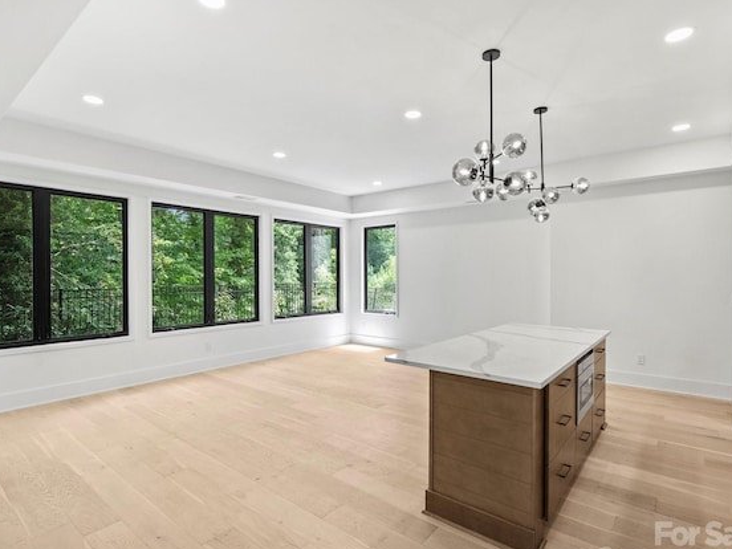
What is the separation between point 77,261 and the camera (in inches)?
186

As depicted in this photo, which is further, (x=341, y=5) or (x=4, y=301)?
(x=4, y=301)

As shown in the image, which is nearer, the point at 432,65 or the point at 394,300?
the point at 432,65

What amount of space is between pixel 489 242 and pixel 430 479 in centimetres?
470

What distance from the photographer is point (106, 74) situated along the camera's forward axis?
2944 millimetres

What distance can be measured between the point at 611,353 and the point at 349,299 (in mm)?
4803

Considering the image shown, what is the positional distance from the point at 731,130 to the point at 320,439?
5099 millimetres

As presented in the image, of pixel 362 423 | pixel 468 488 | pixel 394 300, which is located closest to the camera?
pixel 468 488

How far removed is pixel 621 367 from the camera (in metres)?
5.05

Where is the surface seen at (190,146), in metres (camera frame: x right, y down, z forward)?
(-2.02, -1.47, 4.63)

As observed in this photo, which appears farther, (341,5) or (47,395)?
(47,395)

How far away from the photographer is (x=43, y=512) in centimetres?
236

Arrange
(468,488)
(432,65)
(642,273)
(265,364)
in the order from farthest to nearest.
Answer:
(265,364) > (642,273) > (432,65) > (468,488)

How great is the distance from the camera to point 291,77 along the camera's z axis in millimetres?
3026

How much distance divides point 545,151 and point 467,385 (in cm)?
380

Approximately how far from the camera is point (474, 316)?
21.6 ft

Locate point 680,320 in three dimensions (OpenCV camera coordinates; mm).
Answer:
(3725, 542, 4693)

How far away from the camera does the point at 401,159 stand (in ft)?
17.2

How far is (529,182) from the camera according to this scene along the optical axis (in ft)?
10.0

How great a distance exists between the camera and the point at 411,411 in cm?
408

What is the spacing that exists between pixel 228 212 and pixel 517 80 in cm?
460

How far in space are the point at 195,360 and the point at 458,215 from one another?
470cm

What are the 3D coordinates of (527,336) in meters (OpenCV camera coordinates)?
(1.29, 0.49, 3.17)
